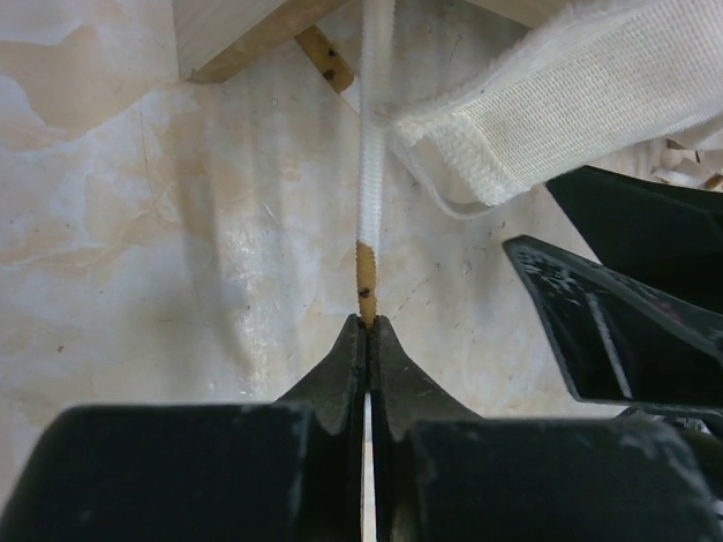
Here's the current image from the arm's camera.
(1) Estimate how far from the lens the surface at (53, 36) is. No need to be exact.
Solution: approx. 5 inches
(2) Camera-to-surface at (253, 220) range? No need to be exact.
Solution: approx. 7 inches
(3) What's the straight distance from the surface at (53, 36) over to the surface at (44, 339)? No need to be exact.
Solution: approx. 4 inches
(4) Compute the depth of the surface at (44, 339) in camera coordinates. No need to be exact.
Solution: approx. 5 inches
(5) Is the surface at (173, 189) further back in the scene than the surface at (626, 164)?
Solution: no
